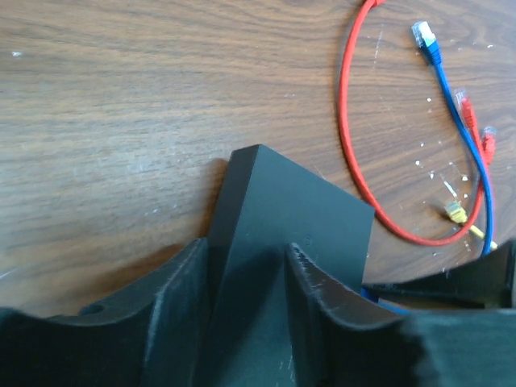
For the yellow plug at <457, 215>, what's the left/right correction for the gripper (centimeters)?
right by 19.8 cm

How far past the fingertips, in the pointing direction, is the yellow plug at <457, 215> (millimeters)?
around 106 mm

